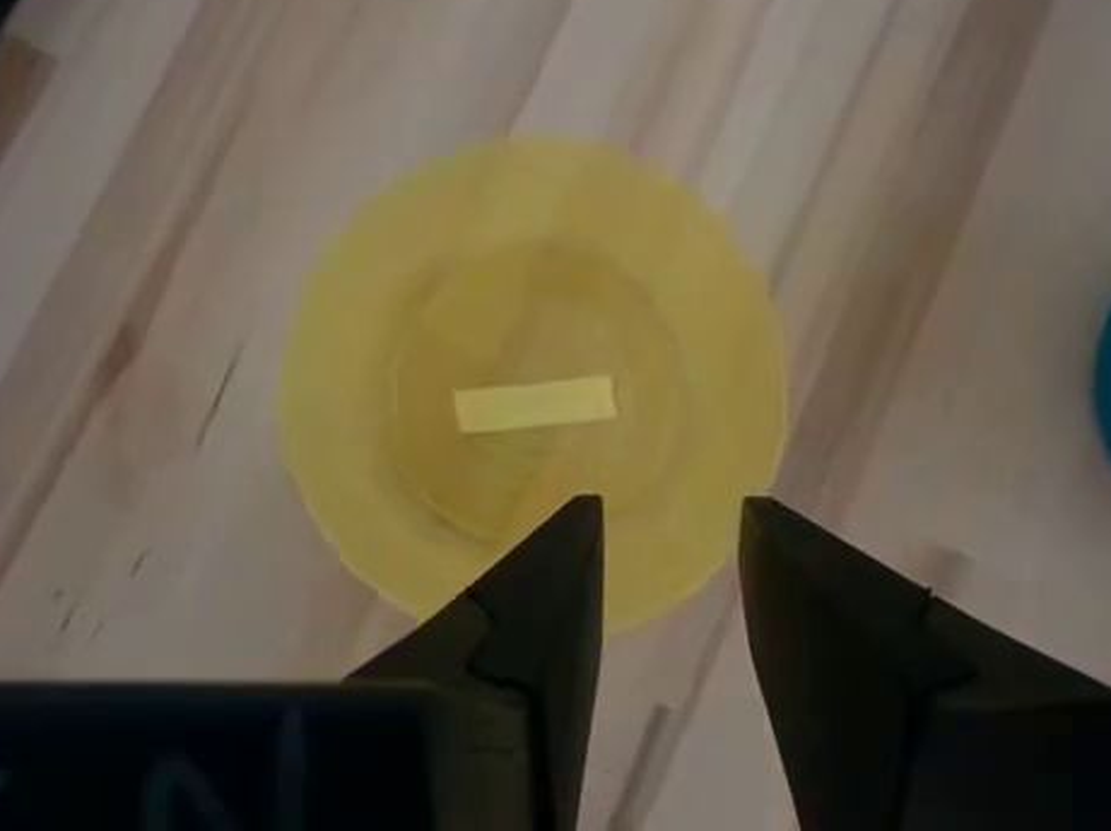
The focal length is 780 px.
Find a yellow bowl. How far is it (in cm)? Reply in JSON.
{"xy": [538, 367], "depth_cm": 22.0}
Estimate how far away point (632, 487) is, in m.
0.223
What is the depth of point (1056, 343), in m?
0.251
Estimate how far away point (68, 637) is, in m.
0.195
